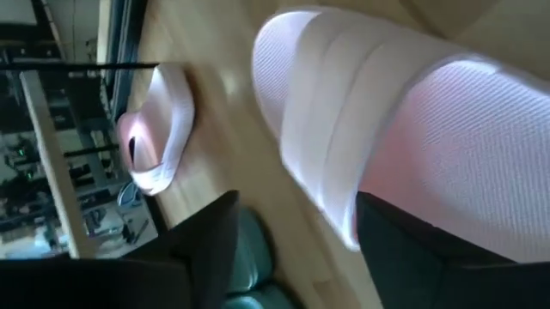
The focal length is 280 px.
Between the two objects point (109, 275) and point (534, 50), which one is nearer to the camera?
point (109, 275)

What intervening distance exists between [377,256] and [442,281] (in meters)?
0.028

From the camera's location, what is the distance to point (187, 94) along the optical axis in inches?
12.99

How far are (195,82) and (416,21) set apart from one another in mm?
250

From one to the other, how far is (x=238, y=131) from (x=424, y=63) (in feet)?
0.682

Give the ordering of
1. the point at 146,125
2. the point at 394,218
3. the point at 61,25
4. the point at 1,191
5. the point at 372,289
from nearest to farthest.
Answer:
the point at 394,218 → the point at 372,289 → the point at 146,125 → the point at 1,191 → the point at 61,25

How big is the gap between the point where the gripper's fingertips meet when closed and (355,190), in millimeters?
21

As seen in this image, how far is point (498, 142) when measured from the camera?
0.379 ft

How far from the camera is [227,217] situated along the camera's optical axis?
0.084 m

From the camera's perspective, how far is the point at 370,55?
0.333ft

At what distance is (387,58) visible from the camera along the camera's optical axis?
0.097 m

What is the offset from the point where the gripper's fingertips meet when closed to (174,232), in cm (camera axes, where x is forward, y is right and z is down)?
(-4.0, -3.6, 0.0)

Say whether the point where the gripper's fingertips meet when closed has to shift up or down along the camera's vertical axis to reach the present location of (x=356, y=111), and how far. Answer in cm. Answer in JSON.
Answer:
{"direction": "up", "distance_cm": 3.6}

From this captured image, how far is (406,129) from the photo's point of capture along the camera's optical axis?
0.459 feet

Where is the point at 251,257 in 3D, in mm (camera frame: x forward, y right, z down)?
(259, -24, 93)

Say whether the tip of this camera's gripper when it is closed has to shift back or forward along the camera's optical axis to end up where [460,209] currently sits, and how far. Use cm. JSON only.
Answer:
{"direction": "forward", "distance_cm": 2.5}

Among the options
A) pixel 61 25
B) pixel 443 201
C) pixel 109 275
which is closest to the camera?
pixel 109 275

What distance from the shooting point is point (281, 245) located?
10.46 inches

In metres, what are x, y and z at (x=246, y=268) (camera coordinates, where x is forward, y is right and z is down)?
(0.270, -0.030, 0.108)

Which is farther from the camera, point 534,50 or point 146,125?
point 146,125

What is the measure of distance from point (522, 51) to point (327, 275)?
0.626 ft

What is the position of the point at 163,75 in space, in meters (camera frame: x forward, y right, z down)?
(0.344, -0.141, -0.102)

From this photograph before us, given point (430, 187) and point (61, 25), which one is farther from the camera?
point (61, 25)

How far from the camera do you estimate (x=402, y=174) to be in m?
0.148

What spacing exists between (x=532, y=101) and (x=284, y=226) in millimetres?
195

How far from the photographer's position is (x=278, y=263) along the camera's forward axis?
0.906 ft

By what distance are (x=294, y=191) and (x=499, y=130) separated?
0.150 m
